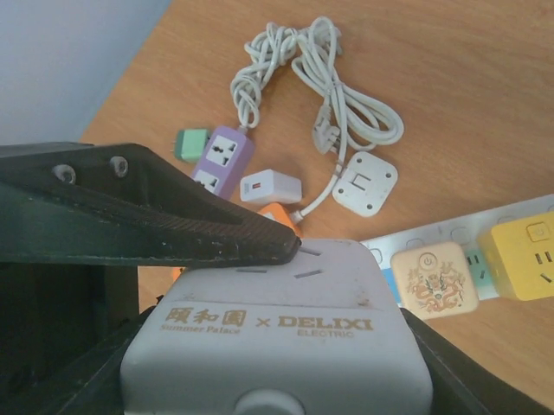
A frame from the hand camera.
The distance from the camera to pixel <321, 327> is 7cm.
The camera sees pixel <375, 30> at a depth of 43cm.
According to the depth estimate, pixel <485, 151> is 36cm from the camera.
